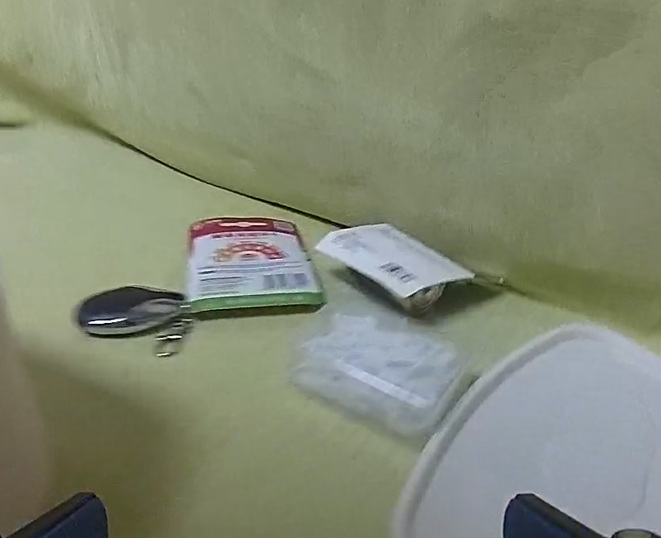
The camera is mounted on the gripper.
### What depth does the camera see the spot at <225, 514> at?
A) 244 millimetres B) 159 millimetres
A

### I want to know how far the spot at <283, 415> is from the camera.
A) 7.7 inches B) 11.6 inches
B

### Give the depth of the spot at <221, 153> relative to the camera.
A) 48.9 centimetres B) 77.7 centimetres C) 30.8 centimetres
A

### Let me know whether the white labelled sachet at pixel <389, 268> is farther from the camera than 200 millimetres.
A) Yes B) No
A

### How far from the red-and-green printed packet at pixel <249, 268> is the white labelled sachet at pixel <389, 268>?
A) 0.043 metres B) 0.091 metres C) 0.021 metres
B

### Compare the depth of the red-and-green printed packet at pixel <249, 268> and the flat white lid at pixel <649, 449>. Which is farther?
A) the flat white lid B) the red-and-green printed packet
B

